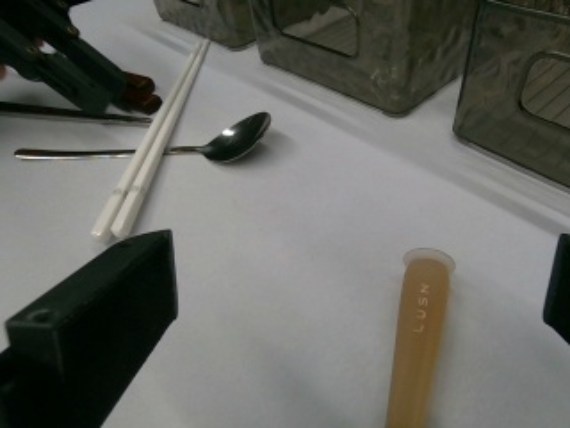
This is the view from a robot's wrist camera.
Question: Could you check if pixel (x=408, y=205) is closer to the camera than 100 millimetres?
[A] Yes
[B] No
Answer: [B] No

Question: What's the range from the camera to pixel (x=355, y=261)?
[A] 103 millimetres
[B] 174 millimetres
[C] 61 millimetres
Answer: [B] 174 millimetres

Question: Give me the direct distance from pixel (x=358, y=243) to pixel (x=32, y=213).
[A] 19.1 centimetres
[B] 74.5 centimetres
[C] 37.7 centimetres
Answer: [A] 19.1 centimetres

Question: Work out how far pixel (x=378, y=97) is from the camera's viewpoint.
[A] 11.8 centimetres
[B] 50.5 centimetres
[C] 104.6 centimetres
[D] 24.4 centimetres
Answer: [D] 24.4 centimetres

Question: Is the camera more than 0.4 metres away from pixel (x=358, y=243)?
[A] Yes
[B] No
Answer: [B] No

